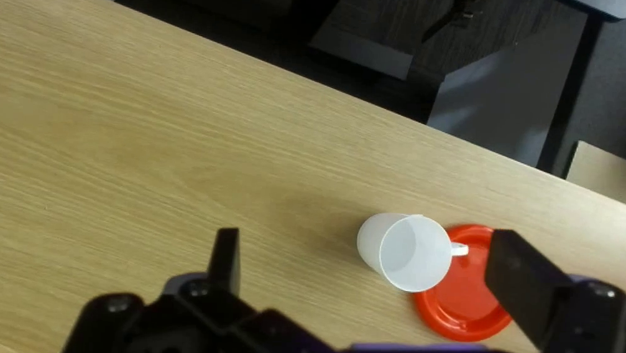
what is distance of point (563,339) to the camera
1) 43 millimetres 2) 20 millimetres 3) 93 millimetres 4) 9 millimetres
3)
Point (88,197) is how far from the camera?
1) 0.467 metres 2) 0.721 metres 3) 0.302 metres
1)
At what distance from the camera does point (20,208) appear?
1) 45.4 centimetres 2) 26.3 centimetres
1)
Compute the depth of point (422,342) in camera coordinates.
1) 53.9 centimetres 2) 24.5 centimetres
1)
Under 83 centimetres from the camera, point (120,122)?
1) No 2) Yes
2)
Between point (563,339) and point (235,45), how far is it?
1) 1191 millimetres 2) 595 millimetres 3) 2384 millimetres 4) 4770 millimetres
1)
